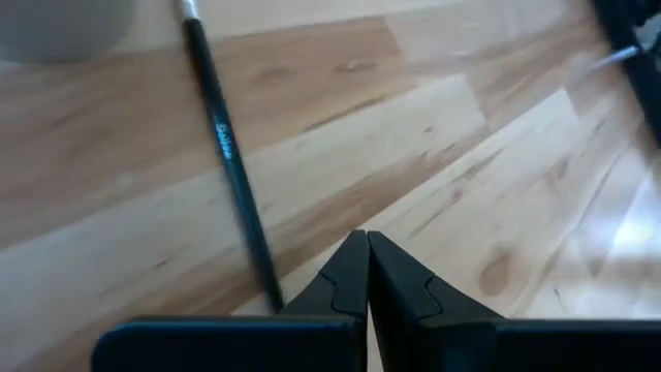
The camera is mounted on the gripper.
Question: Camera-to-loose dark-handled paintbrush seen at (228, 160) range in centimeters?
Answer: 11.2 centimetres.

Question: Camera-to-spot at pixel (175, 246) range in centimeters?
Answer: 9.9 centimetres.

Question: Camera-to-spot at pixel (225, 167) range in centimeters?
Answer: 11.2 centimetres.

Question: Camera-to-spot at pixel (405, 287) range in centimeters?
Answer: 6.6 centimetres.

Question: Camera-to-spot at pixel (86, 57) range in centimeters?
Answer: 9.6 centimetres.

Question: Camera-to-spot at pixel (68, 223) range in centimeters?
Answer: 8.6 centimetres.

